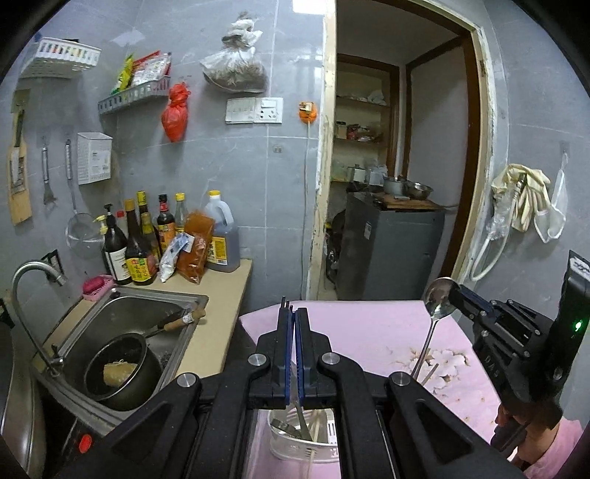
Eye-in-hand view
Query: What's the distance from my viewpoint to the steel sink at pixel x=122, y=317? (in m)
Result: around 0.530 m
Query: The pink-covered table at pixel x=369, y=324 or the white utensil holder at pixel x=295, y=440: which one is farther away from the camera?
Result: the pink-covered table
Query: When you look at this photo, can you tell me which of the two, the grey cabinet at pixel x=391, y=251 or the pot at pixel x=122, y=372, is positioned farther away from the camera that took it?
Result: the grey cabinet
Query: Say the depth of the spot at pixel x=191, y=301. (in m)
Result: around 0.555 m
